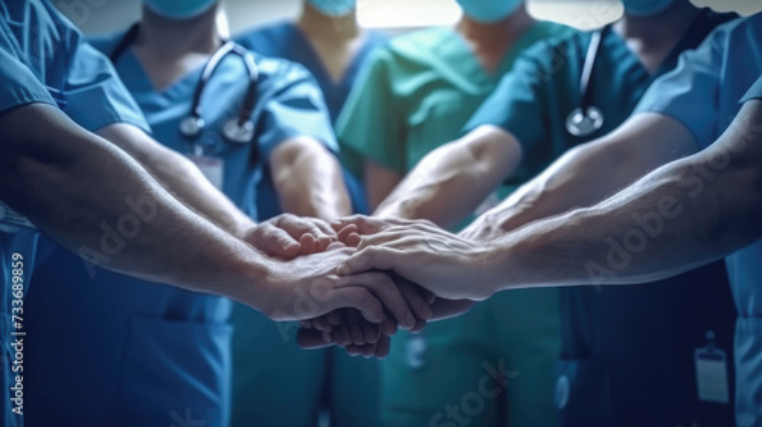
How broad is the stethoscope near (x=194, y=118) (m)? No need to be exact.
Looks like 0.20 meters.
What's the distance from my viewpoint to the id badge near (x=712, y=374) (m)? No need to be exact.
Close to 1.97 meters.
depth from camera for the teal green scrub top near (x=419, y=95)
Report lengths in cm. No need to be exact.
Somewhere near 241 centimeters.
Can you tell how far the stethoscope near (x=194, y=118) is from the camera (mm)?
Depth: 2147 millimeters.
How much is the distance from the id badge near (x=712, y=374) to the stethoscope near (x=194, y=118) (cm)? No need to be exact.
About 106 centimeters, straight-line.
